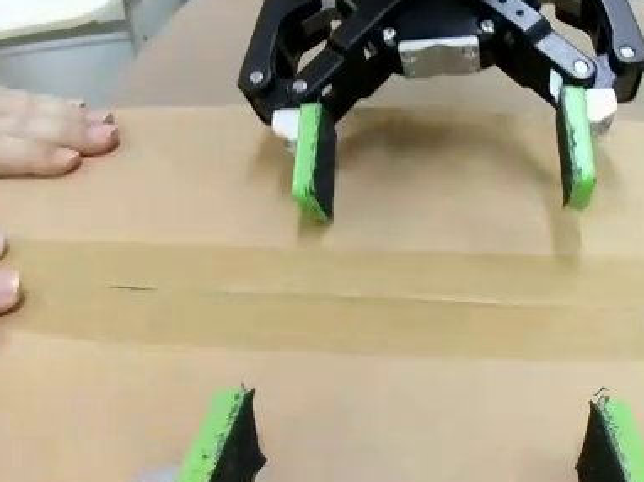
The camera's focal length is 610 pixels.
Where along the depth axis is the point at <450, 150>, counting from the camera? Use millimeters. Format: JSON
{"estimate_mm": 252}

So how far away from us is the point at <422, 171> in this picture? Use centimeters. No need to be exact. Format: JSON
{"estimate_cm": 24}

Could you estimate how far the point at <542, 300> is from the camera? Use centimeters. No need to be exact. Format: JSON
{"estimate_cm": 19}

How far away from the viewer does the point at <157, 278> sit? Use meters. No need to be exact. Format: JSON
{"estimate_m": 0.21}

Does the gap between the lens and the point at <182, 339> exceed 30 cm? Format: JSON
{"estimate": false}

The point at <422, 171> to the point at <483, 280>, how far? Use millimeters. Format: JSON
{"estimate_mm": 64}

